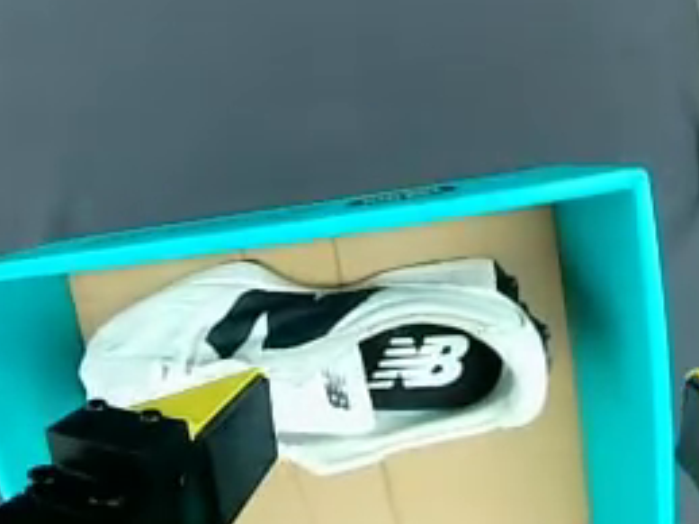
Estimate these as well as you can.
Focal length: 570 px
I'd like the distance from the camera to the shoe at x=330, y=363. 28.5 centimetres
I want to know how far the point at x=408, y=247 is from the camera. 36.6 centimetres
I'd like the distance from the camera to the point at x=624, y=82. 34.1 centimetres
